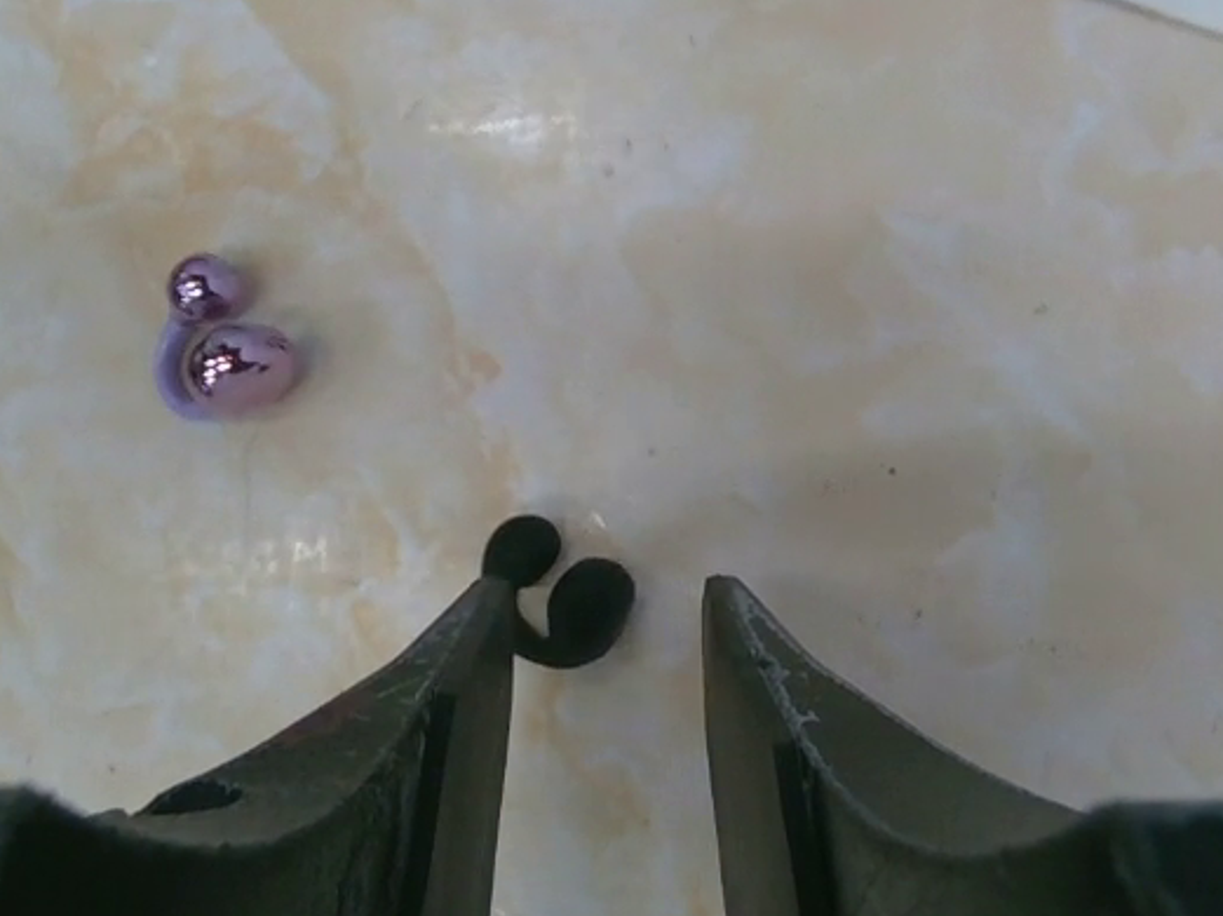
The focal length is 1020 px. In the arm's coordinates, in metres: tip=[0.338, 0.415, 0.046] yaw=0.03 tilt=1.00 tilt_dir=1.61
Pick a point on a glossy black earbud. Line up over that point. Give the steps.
Glossy black earbud: pixel (569, 597)
Where the gripper would land: (614, 594)
Error right in the picture ~ -0.008 m
Error up in the picture ~ -0.001 m
Picture right, in the arm's axes = (cos(yaw), sin(yaw)) = (cos(0.03), sin(0.03)) = (1.000, 0.030)
Picture up, in the arm's axes = (-sin(yaw), cos(yaw)) = (-0.030, 1.000)
Move = error right * picture right + error up * picture up = -0.008 * (1.000, 0.030) + (-0.001) * (-0.030, 1.000) = (-0.008, -0.001) m
Goal = tip + move = (0.338, 0.415) + (-0.008, -0.001) = (0.330, 0.414) m
Distance to move = sqrt((-0.008)**2 + (-0.001)**2) = 0.008 m
Lined up already (within 0.02 m)? 0.008 < 0.02, so yes
